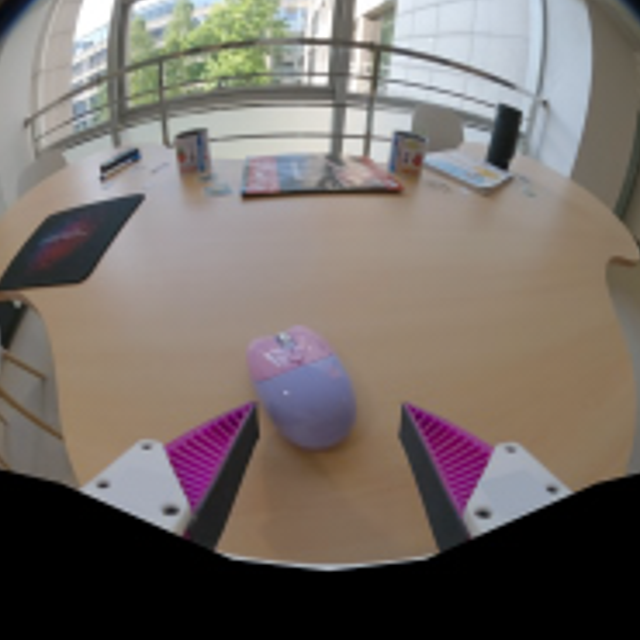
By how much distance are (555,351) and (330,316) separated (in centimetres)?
25.5

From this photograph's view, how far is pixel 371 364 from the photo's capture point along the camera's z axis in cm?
24.8

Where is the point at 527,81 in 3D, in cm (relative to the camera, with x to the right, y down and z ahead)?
(161.9, -181.8, 130.8)

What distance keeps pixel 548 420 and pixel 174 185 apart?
65.9 centimetres

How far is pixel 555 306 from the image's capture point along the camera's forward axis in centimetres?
30.8

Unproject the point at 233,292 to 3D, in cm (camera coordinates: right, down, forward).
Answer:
(-8.8, -2.7, 29.8)

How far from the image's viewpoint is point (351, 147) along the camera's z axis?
5.616 ft

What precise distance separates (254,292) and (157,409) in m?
0.150

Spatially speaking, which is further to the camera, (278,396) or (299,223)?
(299,223)

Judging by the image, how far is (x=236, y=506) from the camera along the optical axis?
165 millimetres

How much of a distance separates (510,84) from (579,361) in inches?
88.88

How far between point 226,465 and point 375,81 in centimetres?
191.4

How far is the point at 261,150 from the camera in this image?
1.692 metres

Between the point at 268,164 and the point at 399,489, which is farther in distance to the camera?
the point at 268,164

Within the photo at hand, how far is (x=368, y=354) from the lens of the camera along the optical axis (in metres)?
0.255

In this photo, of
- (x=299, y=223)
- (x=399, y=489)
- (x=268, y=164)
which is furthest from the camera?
(x=268, y=164)

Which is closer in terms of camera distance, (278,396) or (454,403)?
(278,396)

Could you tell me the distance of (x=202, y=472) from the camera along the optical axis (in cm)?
9.3

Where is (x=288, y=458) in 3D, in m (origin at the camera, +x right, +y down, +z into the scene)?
(-0.022, 0.096, 0.193)

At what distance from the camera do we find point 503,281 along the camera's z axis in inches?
13.09

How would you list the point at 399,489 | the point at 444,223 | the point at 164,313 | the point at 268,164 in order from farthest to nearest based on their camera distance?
the point at 268,164 > the point at 444,223 > the point at 164,313 > the point at 399,489

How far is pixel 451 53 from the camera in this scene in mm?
1313

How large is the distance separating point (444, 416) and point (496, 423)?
0.161 ft
